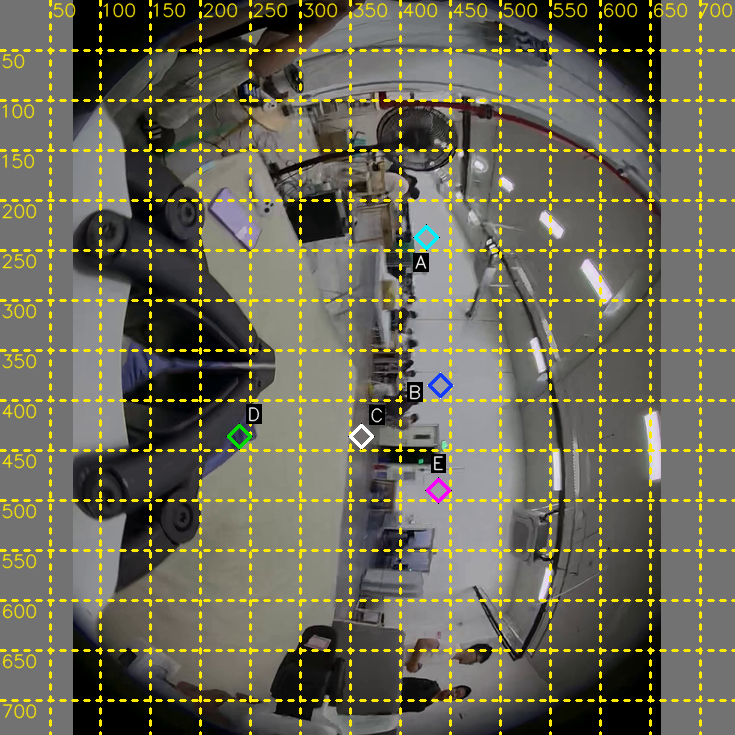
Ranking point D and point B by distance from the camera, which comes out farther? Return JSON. {"result": "point B"}
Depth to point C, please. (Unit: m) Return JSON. {"result_m": 4.70}
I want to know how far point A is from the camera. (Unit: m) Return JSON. {"result_m": 9.35}
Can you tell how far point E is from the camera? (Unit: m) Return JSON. {"result_m": 6.14}
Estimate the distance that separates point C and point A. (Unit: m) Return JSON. {"result_m": 9.79}
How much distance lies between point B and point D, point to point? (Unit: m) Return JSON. {"result_m": 7.84}
